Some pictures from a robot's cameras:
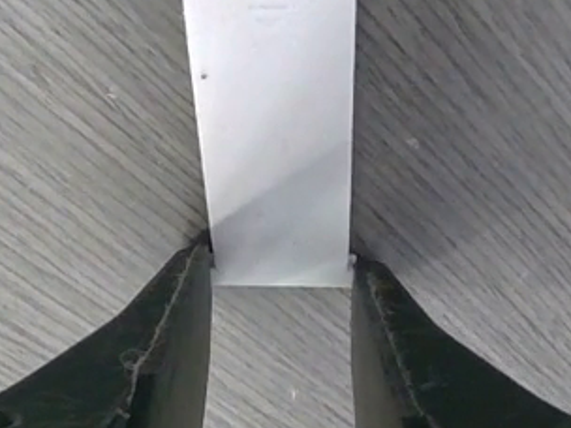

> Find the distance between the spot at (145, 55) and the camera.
12.1 centimeters
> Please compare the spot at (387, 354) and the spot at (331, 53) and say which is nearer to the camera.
the spot at (387, 354)
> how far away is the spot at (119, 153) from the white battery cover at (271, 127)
2.7 centimeters
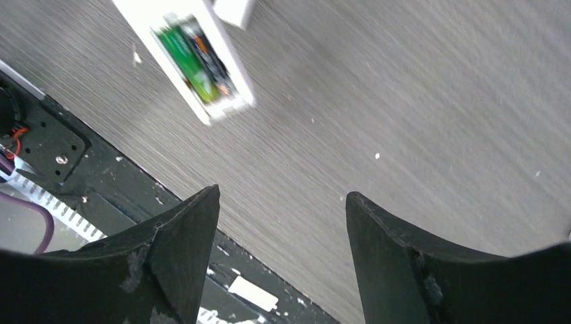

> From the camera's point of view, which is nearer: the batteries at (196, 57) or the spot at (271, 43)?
the batteries at (196, 57)
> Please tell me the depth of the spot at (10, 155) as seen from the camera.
33.9 centimeters
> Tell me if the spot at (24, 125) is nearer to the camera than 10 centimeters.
no
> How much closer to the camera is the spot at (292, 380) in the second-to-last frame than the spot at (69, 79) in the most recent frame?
14.2 centimeters
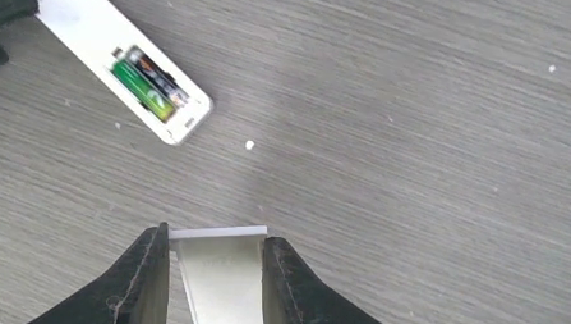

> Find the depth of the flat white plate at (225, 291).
16.0 centimeters
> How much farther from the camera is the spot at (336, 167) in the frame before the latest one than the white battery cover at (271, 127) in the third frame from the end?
19.8 centimeters
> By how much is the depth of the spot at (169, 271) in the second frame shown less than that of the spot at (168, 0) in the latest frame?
24.1 centimeters
